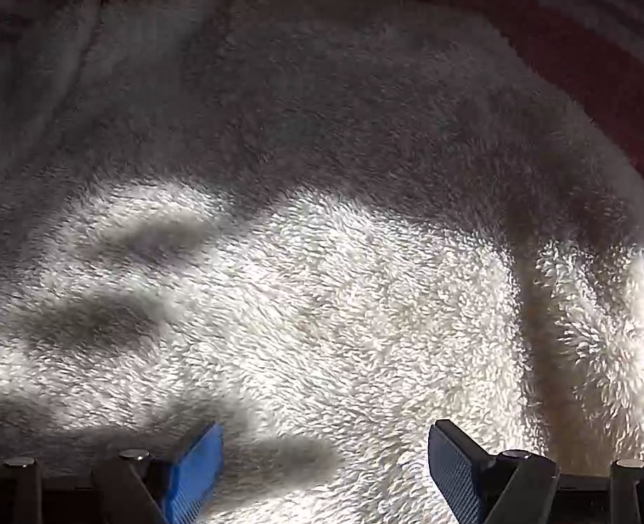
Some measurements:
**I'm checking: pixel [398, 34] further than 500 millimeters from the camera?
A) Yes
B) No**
B)

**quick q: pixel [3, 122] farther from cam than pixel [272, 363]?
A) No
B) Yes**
B)

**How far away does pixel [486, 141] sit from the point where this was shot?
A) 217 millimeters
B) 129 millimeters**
A)

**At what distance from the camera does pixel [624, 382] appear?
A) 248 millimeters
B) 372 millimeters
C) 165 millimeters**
C)

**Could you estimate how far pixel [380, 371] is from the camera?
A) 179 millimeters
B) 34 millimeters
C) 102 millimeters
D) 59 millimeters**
A)

